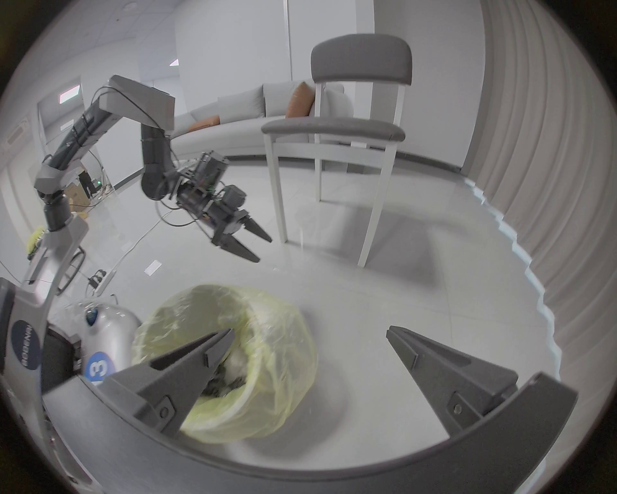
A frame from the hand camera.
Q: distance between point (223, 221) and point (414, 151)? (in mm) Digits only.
2004
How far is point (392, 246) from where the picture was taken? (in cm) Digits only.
65
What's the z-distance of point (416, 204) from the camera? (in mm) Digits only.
891
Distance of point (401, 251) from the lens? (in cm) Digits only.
63
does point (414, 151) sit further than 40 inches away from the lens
yes
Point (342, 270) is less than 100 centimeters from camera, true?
yes
